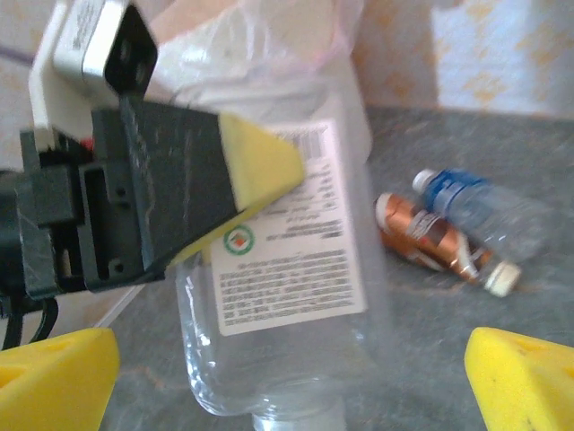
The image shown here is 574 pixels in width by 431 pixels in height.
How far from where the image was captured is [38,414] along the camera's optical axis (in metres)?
0.066

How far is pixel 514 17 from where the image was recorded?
41.2 cm

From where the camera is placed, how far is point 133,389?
48.2cm

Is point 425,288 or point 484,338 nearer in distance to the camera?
point 484,338

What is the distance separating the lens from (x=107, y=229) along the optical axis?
0.396 ft

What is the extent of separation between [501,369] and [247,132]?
0.102 m

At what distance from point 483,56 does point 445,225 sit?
0.262m

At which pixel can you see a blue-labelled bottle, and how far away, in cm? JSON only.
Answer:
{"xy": [480, 206], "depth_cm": 35.4}

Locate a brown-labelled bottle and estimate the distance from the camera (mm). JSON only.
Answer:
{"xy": [430, 237], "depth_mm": 369}

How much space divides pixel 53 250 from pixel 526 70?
0.541 metres

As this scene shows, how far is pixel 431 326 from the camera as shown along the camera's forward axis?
0.363 m

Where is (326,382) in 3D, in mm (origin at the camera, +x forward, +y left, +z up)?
(148, -15, -72)

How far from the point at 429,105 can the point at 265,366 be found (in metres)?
0.555

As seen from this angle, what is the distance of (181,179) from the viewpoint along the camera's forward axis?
118mm

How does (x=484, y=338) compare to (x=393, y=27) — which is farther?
(x=393, y=27)

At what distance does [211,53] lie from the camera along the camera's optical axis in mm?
368

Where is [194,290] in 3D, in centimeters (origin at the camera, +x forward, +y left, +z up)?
(14.6, 4.0, -3.3)

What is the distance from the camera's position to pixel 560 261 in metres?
0.348

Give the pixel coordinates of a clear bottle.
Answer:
[291,270]

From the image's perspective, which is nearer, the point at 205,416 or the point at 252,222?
the point at 252,222
